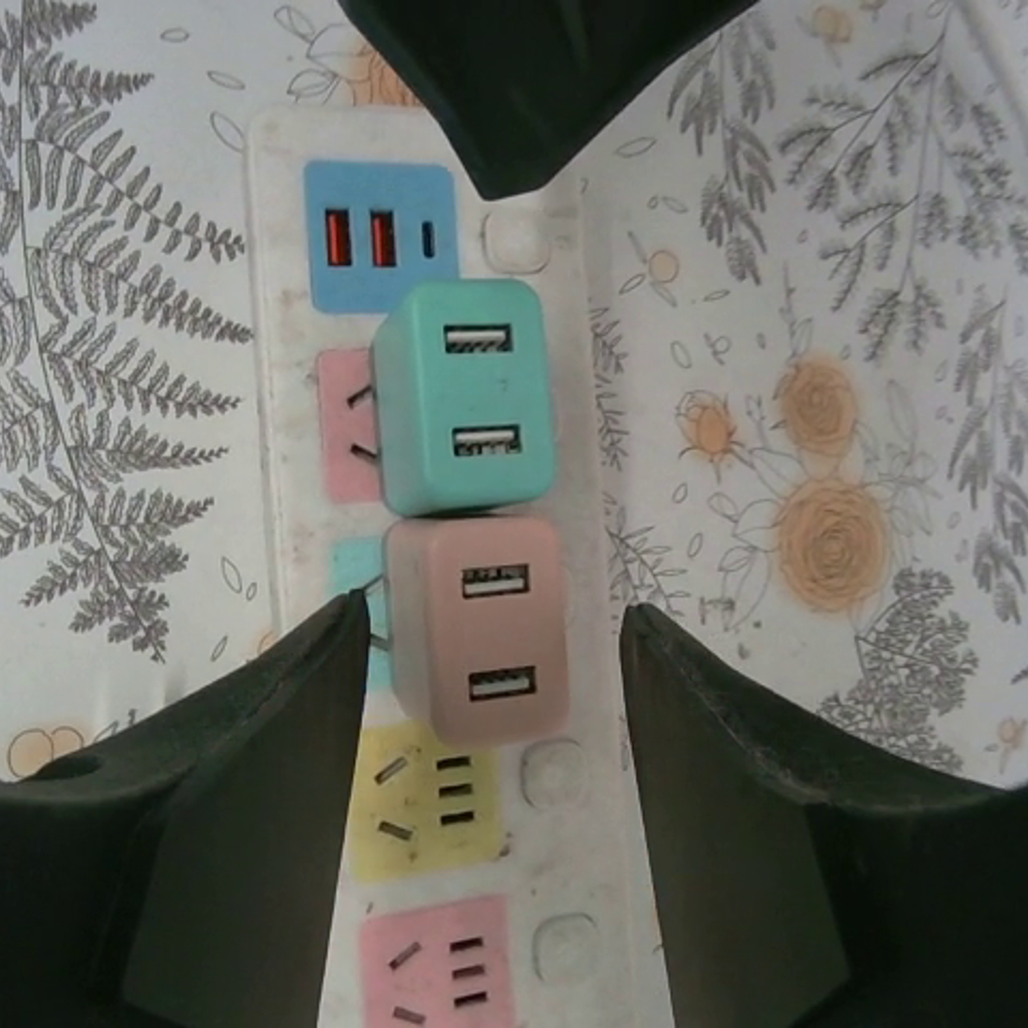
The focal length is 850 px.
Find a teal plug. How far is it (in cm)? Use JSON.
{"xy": [463, 380], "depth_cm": 14.7}
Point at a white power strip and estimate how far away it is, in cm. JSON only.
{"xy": [545, 840], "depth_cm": 19.7}
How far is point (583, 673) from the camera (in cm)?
20.0
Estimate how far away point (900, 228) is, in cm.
26.7
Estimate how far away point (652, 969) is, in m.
0.206
